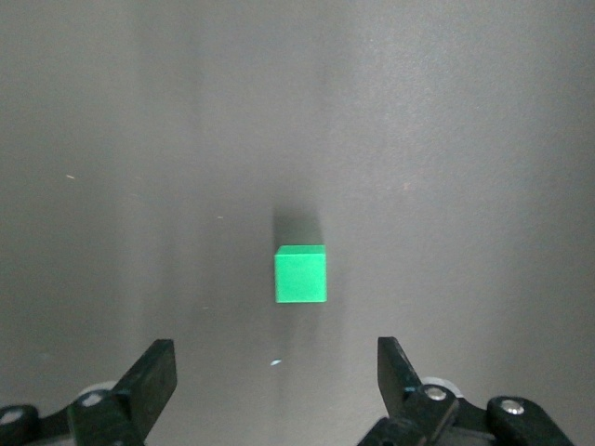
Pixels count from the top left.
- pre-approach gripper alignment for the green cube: Right 0.010 m; up 0.028 m.
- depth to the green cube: 0.251 m.
